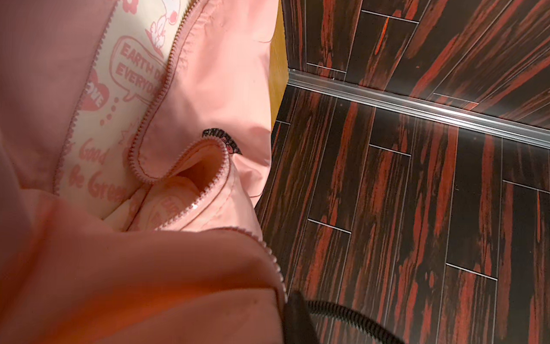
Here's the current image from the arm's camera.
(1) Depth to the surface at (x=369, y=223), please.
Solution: Somewhere near 73.6 centimetres.
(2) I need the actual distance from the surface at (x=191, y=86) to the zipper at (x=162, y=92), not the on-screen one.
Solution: It's about 2.9 centimetres.
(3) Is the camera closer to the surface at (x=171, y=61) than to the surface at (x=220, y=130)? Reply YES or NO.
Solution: YES.
